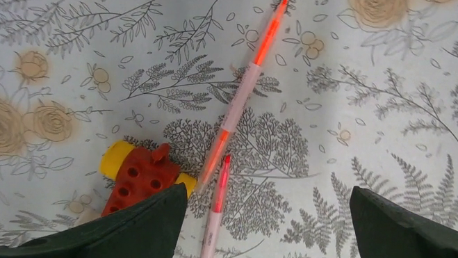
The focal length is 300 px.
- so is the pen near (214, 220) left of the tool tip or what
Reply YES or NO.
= YES.
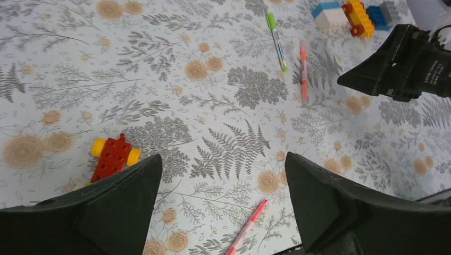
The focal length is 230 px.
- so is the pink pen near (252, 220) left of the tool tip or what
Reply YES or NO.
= NO.
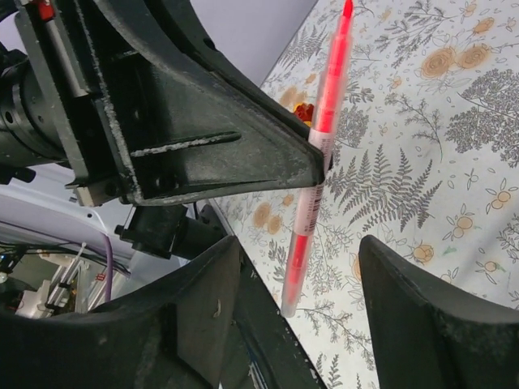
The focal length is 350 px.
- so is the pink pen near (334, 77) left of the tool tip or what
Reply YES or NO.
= NO.
